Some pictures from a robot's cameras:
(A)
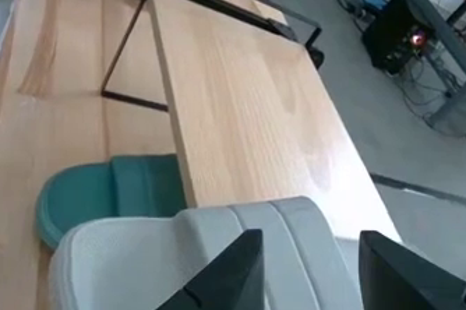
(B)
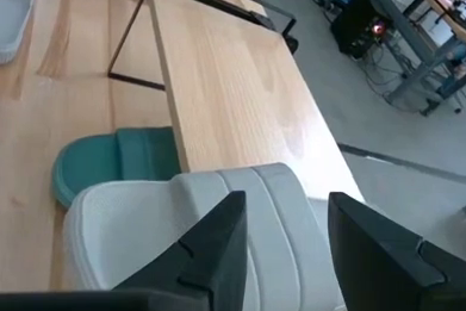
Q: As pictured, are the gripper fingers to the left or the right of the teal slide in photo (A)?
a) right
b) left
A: a) right
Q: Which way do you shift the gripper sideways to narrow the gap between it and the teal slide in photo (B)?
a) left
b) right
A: a) left
